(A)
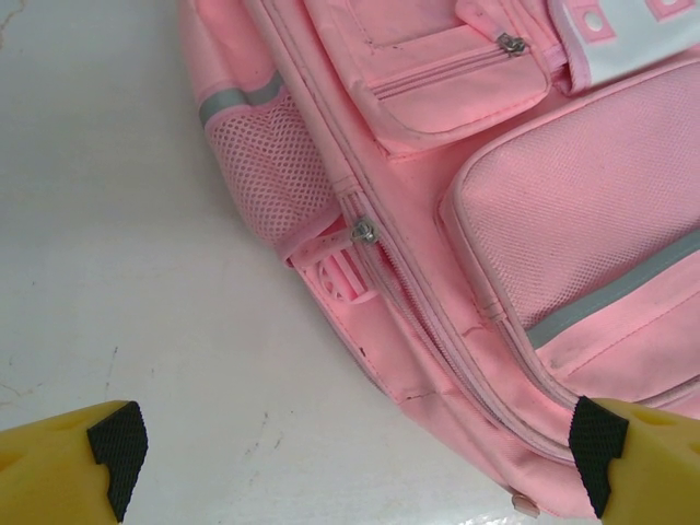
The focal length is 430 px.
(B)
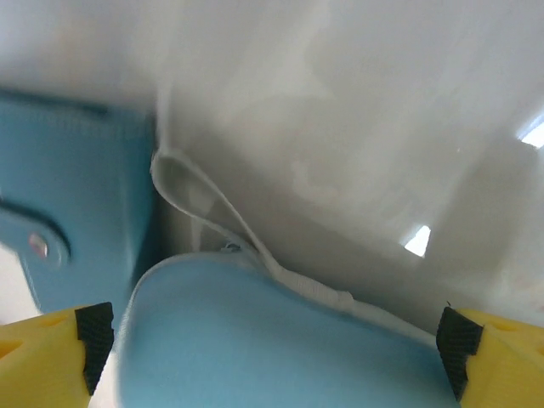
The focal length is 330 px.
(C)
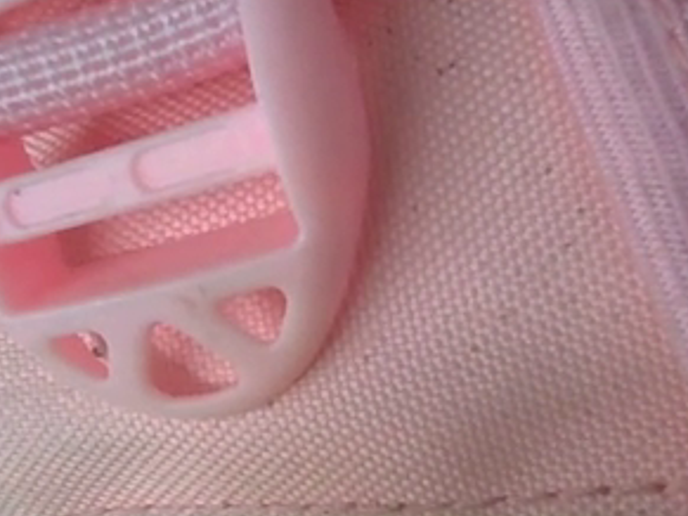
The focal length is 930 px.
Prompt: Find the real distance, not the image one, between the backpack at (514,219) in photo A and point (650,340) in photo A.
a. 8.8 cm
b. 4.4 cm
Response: a. 8.8 cm

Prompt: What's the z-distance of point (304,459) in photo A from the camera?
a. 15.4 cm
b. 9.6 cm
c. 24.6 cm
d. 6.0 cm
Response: c. 24.6 cm

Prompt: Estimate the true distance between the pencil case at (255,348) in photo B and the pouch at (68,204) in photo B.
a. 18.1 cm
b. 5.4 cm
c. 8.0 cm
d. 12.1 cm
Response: c. 8.0 cm

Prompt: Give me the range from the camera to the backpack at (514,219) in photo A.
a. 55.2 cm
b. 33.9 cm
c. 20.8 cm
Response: c. 20.8 cm

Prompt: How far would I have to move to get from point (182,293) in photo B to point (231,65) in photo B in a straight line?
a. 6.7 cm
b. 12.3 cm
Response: a. 6.7 cm

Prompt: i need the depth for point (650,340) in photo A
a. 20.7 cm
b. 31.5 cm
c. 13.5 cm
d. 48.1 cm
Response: a. 20.7 cm

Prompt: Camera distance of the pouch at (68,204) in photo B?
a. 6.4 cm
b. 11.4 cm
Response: b. 11.4 cm

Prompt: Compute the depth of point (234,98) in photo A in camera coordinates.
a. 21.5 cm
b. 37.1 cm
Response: a. 21.5 cm

